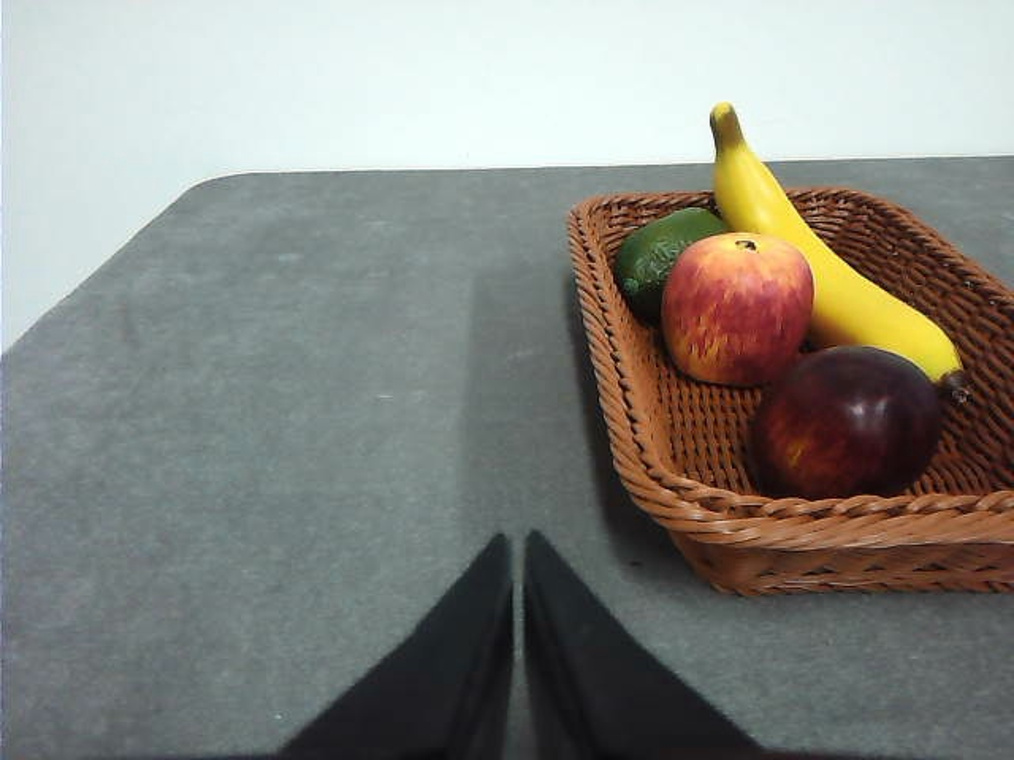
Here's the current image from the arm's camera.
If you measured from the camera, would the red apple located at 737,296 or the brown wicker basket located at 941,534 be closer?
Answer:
the brown wicker basket
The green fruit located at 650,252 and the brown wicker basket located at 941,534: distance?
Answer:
0.22m
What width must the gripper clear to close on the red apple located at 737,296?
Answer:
0.07m
